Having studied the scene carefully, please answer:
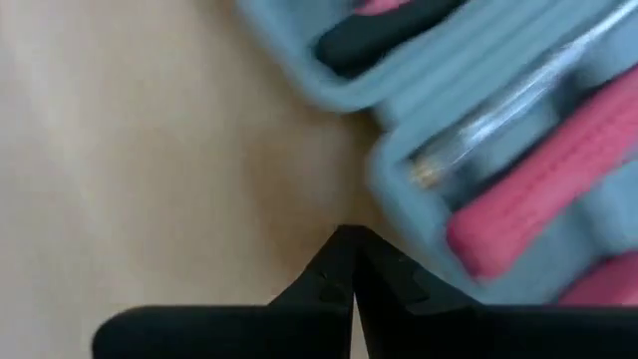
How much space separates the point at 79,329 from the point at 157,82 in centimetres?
7.1

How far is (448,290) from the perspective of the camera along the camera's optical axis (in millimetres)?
63

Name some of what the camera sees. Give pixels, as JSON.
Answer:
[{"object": "case", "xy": [400, 215]}]

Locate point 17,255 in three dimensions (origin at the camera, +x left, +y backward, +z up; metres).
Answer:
(0.079, -0.083, -0.019)

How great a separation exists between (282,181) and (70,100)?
6.0 centimetres

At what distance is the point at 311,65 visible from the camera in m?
0.089

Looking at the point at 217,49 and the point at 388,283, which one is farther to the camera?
the point at 217,49

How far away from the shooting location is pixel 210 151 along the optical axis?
93mm

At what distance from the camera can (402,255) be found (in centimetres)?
8.0

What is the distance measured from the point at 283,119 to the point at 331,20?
0.106 feet

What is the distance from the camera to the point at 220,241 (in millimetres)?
95

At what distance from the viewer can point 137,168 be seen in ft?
0.291

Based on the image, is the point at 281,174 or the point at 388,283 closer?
the point at 388,283

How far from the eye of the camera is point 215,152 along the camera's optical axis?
93 mm

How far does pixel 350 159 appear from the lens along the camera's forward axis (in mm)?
102

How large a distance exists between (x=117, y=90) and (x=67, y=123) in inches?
0.60

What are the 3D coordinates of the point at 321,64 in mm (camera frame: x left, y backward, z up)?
(0, -89, 32)
